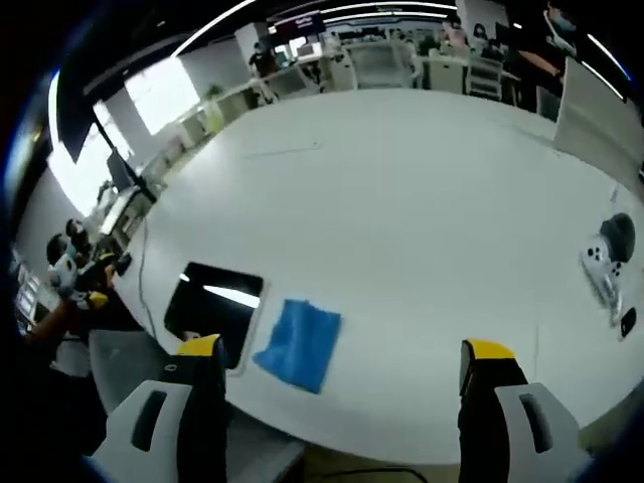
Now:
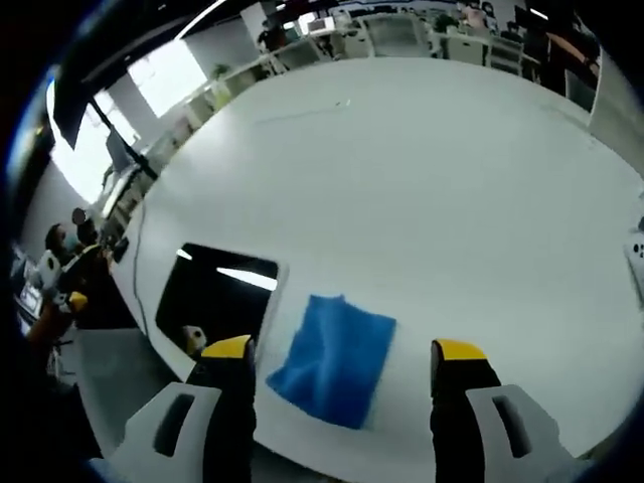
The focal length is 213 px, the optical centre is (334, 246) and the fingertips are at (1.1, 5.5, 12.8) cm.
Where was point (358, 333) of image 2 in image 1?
[316, 325]
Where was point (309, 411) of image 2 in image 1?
[282, 378]
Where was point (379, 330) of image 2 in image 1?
[330, 323]
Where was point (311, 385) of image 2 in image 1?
[283, 360]
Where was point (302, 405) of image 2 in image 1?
[277, 374]
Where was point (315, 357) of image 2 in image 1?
[287, 342]
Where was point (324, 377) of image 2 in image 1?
[292, 356]
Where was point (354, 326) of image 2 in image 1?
[313, 321]
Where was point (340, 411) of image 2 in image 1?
[303, 379]
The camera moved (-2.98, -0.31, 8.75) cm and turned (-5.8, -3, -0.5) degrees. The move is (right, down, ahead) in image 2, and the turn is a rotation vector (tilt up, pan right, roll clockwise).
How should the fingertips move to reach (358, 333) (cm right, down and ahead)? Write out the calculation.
In image 1: (316, 325)
Lens distortion: small
With the camera's turn undone = (316, 325) rotated by (5.8, 3, 0.5) degrees = (327, 301)
Disparity in y = 301 − 333 = -32 px
Pixels from centre = 301 − 246 = 55 px
Depth = (focal length × move down − pixels from centre × move ahead) ÷ disparity = (213 × (-0.31) − 55 × 8.75) ÷ (-32) = (-66.03 − 481.25) ÷ (-32) = -547.28 ÷ (-32) = 17.1 cm
Right of the camera ≈ 2.1 cm
Down from the camera ≈ 7.5 cm
Offset = (right, down, depth) − fingertips = (2.1, 7.5, 17.1) − (1.1, 5.5, 12.8) = (1.0, 2.0, 4.3) cm
Between the fingers? no
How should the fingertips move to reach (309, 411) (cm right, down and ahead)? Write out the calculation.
In image 1: (282, 378)
Lens distortion: too large to triangulate
Depth ≈ 13.7 cm
Right of the camera ≈ -2.1 cm
Down from the camera ≈ 13.7 cm
Offset = (right, down, depth) − fingertips = (-2.1, 13.7, 13.7) − (1.1, 5.5, 12.8) = (-3.2, 8.2, 0.9) cm
Between the fingers? no
